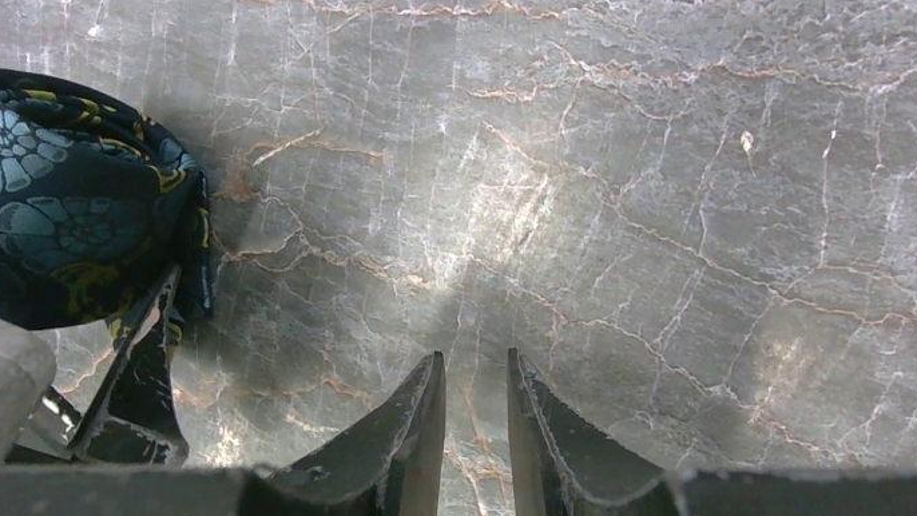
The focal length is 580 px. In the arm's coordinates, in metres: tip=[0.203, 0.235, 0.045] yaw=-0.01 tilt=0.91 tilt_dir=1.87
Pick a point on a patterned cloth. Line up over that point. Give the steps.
Patterned cloth: at (64, 211)
Where the gripper would land: (519, 350)
Gap right in the picture ≈ -0.124 m
Gap up in the picture ≈ 0.044 m
Picture right, in the arm's axes = (cos(yaw), sin(yaw)) = (cos(-0.01), sin(-0.01)) = (1.000, -0.010)
Picture up, in the arm's axes = (-sin(yaw), cos(yaw)) = (0.010, 1.000)
Move = gap right · picture right + gap up · picture up = -0.124 · (1.000, -0.010) + 0.044 · (0.010, 1.000) = (-0.124, 0.045) m
Goal = tip + move = (0.203, 0.235) + (-0.124, 0.045) = (0.079, 0.280) m
Length of the move = √((-0.124)² + 0.045²) = 0.132 m
Lined up before moving (within 0.02 m)? 0.132 ≥ 0.02, so no
